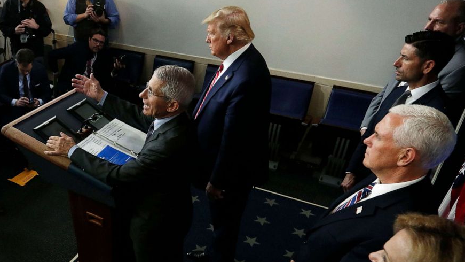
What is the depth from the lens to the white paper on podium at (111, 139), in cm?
188.5
